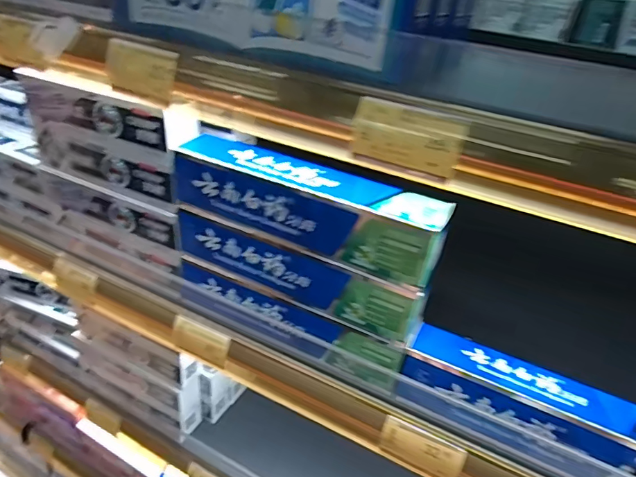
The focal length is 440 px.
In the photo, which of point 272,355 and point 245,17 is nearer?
point 245,17

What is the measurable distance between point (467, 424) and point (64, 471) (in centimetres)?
86.5

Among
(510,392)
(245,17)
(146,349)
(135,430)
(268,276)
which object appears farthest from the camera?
(135,430)

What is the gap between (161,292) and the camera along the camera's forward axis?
0.46 meters

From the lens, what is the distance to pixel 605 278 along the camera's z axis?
0.61 m

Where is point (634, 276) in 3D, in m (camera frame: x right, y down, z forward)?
(0.422, 0.051, 0.586)

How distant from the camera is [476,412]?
342 millimetres

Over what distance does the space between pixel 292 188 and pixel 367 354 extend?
0.15 metres

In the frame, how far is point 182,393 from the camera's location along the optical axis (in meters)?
0.56

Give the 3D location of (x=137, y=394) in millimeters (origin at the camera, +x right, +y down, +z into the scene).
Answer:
(-246, 213, 599)

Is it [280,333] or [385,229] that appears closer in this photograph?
[385,229]

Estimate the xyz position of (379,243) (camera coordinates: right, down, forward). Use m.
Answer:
(0.044, 0.003, 0.316)

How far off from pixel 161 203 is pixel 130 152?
54mm

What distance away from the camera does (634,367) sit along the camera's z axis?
0.56 metres

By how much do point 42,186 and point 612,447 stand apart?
57.9cm

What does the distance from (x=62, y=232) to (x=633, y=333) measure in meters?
0.72

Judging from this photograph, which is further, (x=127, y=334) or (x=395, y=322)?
(x=127, y=334)

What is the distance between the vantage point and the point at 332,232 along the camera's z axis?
332 mm

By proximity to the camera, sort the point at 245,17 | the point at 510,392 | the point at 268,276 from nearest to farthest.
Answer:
the point at 245,17, the point at 510,392, the point at 268,276

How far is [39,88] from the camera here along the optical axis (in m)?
0.43

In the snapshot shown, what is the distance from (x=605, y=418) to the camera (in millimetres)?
310

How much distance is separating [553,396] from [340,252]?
190 millimetres

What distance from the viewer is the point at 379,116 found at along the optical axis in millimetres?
263
